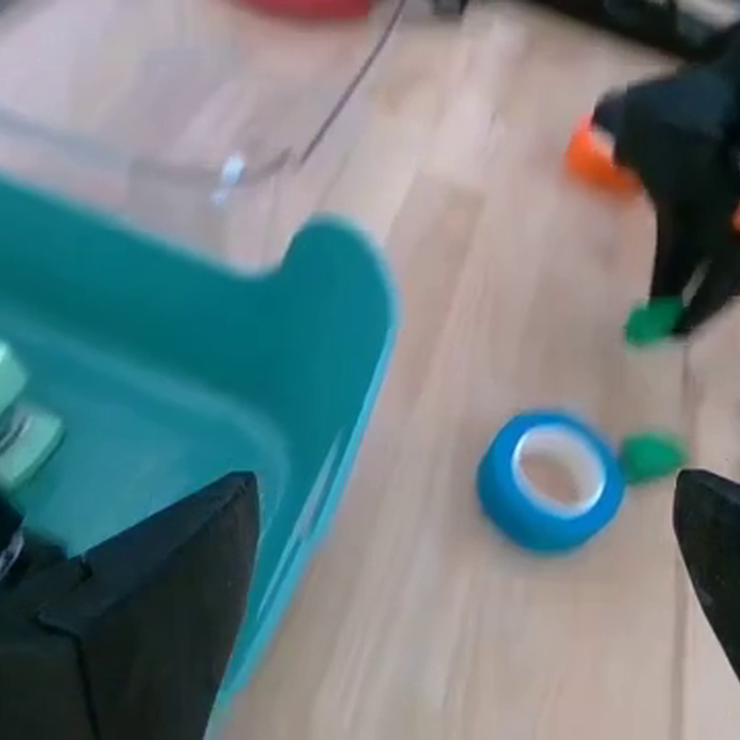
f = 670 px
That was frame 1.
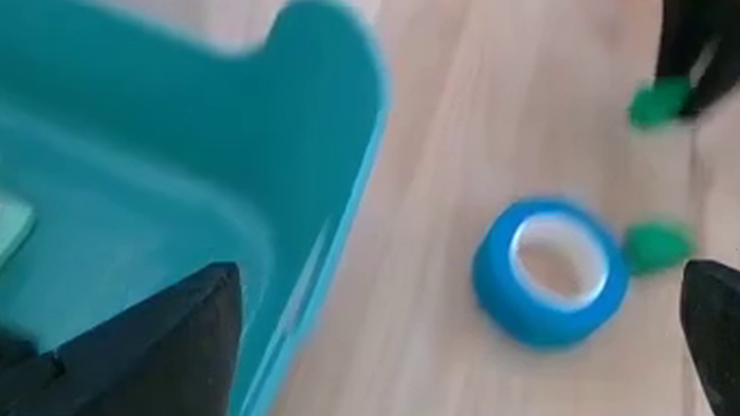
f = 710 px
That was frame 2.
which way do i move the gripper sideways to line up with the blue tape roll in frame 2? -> Right
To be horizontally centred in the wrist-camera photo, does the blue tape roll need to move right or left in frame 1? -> Left
